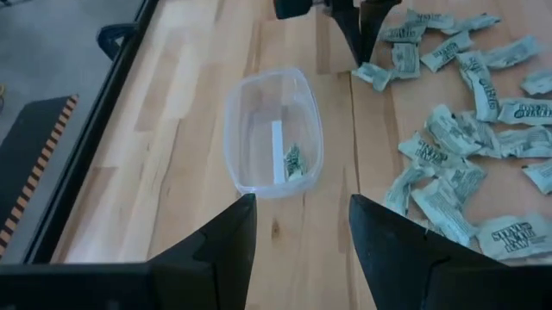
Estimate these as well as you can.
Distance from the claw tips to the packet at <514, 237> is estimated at twenty-one centimetres.
